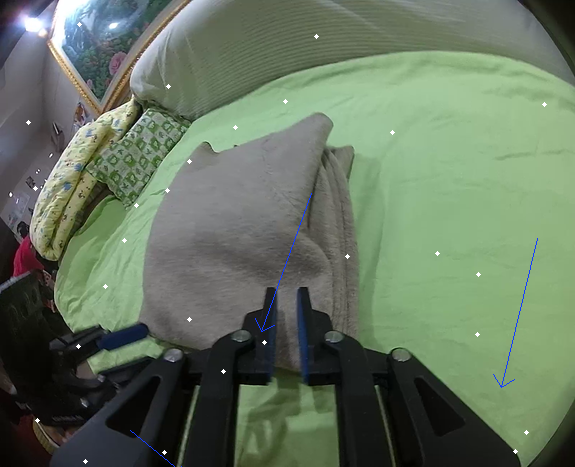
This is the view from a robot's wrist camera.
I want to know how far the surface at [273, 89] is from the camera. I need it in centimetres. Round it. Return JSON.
{"result_cm": 45}
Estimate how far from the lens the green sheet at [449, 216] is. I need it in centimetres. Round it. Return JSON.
{"result_cm": 15}
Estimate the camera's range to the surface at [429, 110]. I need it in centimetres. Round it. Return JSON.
{"result_cm": 23}
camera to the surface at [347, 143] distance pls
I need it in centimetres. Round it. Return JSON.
{"result_cm": 28}
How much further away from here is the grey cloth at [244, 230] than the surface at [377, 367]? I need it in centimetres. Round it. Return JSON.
{"result_cm": 10}
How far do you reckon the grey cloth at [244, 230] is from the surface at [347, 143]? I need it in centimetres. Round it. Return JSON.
{"result_cm": 21}
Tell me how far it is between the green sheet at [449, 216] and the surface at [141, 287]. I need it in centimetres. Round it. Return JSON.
{"result_cm": 41}
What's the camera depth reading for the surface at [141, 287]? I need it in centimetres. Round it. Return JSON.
{"result_cm": 30}
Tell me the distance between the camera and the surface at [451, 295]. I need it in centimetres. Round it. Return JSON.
{"result_cm": 12}
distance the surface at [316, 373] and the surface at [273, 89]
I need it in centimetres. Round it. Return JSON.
{"result_cm": 57}
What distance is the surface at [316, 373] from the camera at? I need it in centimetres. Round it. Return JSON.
{"result_cm": 6}
